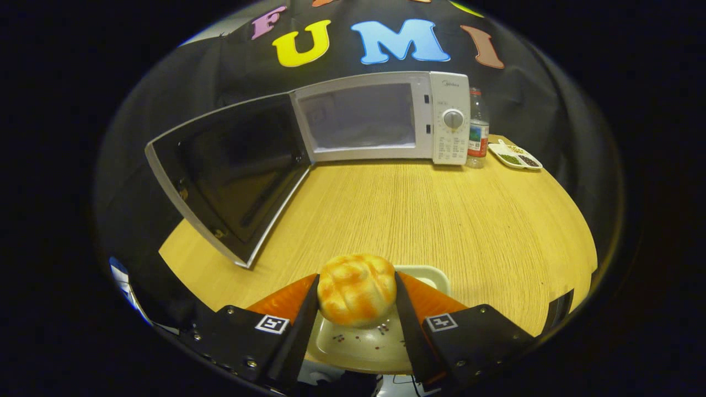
> Identify the one closer to the camera: the surface at 344,334 or the surface at 338,202.
A: the surface at 338,202
B: the surface at 344,334
B
> Identify the one closer to the camera: the surface at 472,177 or the surface at 483,280.
A: the surface at 472,177
B: the surface at 483,280
B
> Identify the one closer to the camera: the surface at 310,141 or the surface at 286,250.
A: the surface at 286,250
B: the surface at 310,141
A
> How far is the surface at 483,280 from the surface at 344,334?
A: 182 mm
B: 350 mm
A
